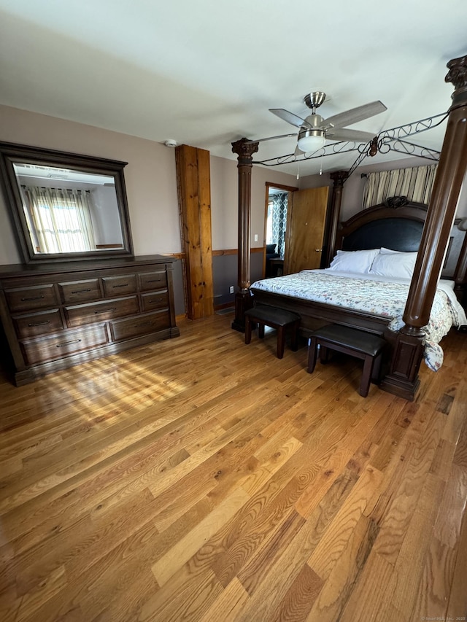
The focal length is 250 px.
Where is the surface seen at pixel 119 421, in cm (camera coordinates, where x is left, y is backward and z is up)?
(83, -180, -80)

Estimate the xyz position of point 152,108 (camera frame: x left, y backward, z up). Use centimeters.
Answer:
(74, -225, 185)

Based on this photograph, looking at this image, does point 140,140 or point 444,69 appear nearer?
point 444,69

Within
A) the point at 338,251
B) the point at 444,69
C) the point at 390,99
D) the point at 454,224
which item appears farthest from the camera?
the point at 338,251

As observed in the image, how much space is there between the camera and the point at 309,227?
15.1ft

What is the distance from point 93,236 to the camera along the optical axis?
2.72 m

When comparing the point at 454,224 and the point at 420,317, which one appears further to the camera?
the point at 454,224

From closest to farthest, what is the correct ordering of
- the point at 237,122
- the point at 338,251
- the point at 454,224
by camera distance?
the point at 237,122 < the point at 454,224 < the point at 338,251

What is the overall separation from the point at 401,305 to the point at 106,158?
334 cm

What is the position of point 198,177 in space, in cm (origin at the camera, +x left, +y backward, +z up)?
(48, -337, 182)

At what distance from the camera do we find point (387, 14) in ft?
4.28

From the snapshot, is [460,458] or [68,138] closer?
[460,458]

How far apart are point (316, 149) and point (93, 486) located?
284 centimetres

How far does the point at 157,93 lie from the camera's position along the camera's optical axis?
2.02 metres

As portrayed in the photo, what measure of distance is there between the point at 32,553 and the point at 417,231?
16.0 feet

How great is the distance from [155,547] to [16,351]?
1979 millimetres

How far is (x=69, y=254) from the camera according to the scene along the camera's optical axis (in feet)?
8.52

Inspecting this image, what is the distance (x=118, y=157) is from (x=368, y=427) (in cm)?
359

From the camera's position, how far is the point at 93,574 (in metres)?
1.00

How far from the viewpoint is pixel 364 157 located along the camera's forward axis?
3570 millimetres

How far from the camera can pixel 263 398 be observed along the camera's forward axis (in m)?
2.01

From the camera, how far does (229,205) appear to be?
3979mm

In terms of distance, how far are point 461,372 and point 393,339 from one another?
925 mm
